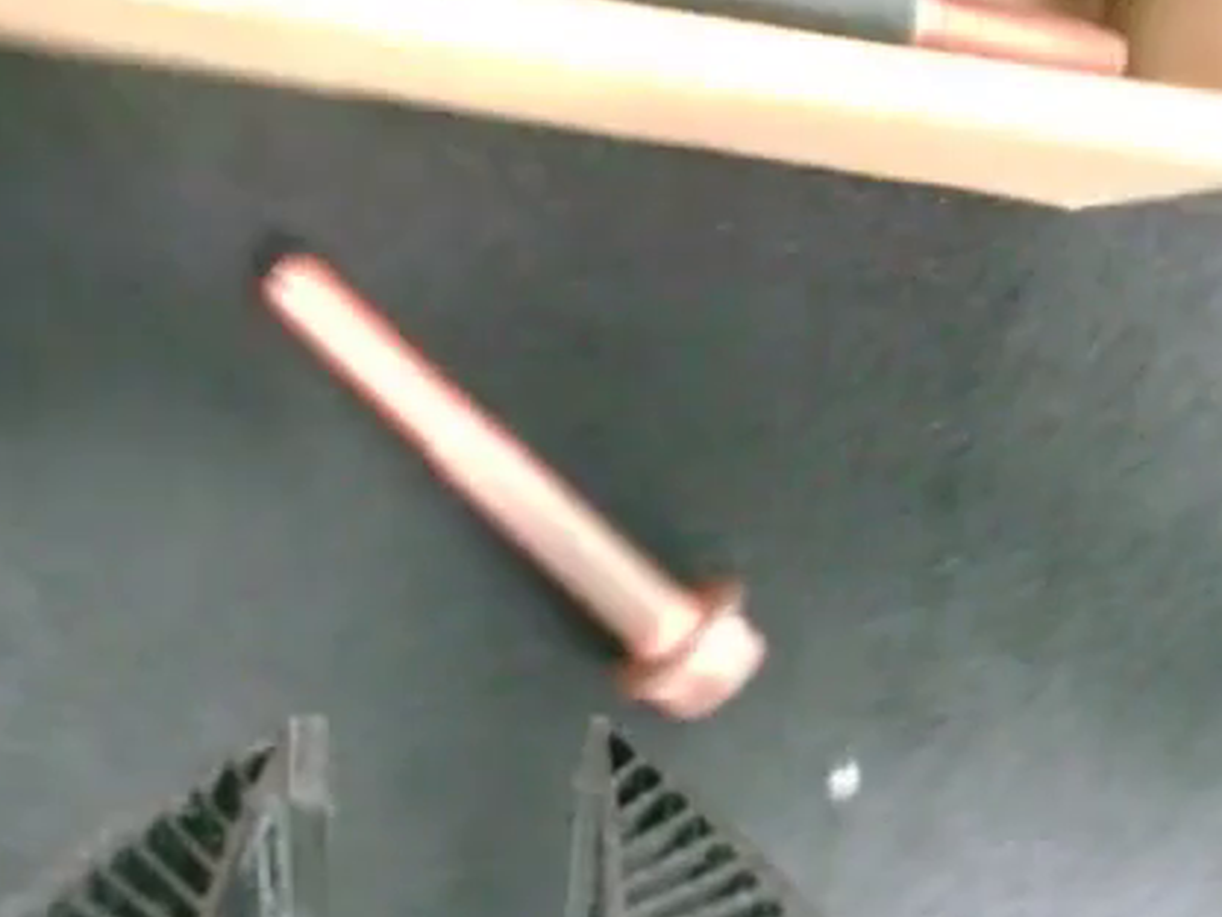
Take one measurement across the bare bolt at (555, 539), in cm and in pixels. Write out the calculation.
Actual size ≈ 7.4 cm
Edge pixels: (279, 322), (741, 685)
Apparent size = √((741 - 279)² + (685 - 322)²) = 588 px
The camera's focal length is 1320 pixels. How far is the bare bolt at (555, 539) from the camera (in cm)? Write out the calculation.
Depth = focal length · actual size / apparent size = 1320 · 7.4 / 588 = 16.6 cm
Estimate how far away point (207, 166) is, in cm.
16.1
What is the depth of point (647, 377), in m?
0.170
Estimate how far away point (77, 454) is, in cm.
16.5
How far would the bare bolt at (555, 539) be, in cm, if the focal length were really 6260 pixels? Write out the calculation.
Depth = focal length · actual size / apparent size = 6260 · 7.4 / 588 = 78.8 cm
